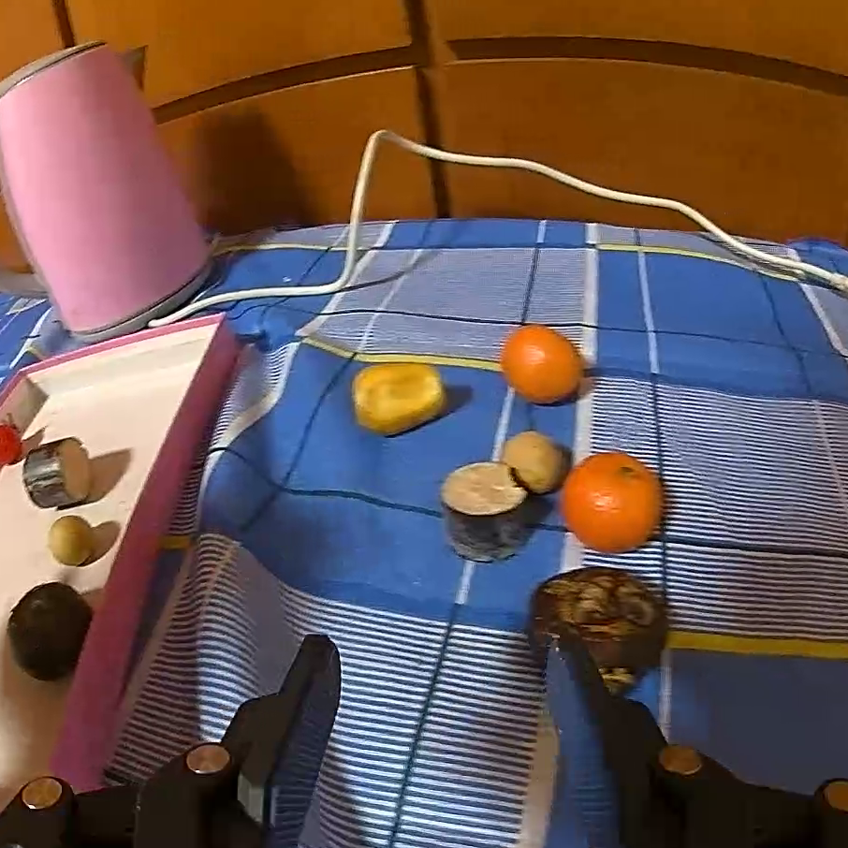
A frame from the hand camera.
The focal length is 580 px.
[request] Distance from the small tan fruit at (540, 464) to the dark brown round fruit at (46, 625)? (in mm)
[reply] 214 millimetres
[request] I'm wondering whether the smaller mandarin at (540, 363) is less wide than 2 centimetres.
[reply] nope
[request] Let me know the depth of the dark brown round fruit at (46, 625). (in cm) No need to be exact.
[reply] 19 centimetres
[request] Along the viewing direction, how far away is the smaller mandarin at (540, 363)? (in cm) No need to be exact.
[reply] 27 centimetres
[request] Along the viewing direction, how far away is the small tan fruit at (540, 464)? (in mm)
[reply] 235 millimetres
